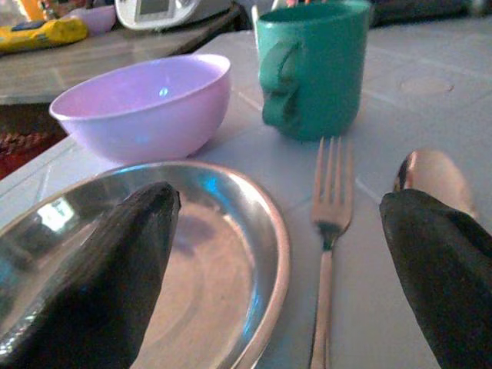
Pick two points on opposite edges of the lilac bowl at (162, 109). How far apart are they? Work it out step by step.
True span ≈ 11.6 cm
Endpoints: (61, 124), (228, 100)
Apparent span = √((228 − 61)² + (124 − 100)²) = 169 px
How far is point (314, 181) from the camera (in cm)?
20.1
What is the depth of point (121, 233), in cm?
6.7
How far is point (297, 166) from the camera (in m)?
0.218
